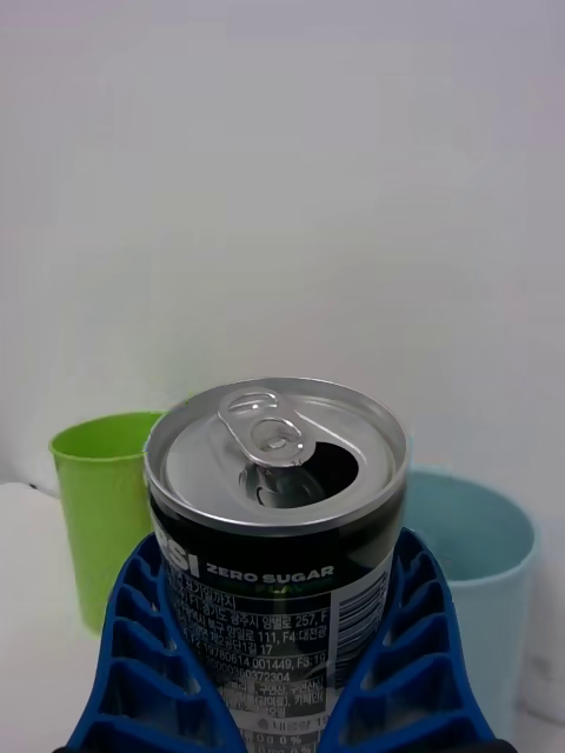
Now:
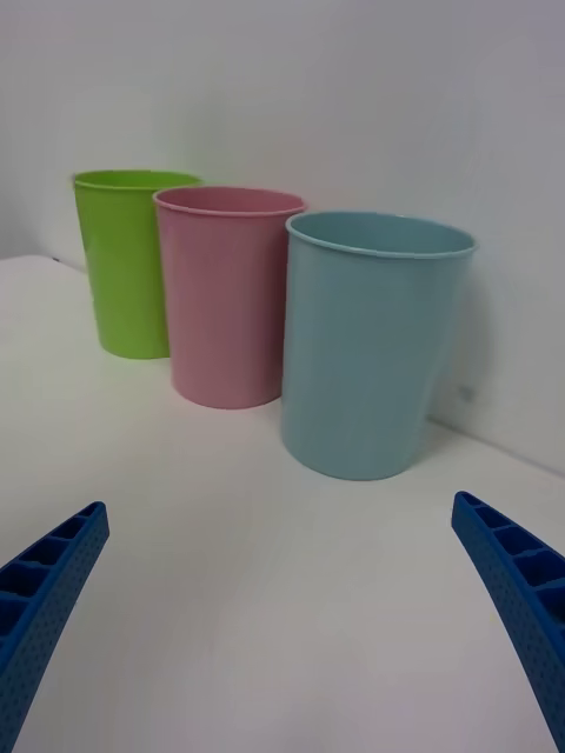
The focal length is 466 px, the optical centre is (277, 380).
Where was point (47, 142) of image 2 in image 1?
[27, 377]
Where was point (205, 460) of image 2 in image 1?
out of view
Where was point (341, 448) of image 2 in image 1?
out of view
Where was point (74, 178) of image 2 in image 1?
[53, 442]
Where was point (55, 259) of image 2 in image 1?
[32, 486]
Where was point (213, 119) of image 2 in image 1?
[201, 365]
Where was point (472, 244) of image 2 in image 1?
[530, 526]
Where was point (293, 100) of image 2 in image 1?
[286, 351]
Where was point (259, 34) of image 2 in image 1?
[244, 293]
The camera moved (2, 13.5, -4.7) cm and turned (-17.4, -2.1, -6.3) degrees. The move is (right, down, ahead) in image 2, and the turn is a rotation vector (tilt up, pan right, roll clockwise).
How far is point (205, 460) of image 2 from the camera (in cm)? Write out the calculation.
In image 1: out of view, so can't triangulate
Depth ≈ 46.2 cm
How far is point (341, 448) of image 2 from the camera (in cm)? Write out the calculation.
In image 1: out of view, so can't triangulate
Depth ≈ 43.2 cm
